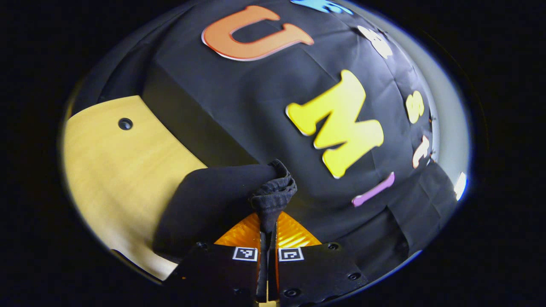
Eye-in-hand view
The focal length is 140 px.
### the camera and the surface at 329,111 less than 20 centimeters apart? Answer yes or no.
no

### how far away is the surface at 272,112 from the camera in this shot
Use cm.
The camera is 38.7 centimeters from the surface at 272,112.

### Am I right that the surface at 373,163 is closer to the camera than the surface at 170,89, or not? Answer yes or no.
no

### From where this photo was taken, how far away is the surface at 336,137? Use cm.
It's roughly 43.0 centimeters from the lens.

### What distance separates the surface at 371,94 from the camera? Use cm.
Somewhere near 34.9 centimeters.

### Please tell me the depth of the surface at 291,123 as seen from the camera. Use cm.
It's roughly 40.3 centimeters from the lens.

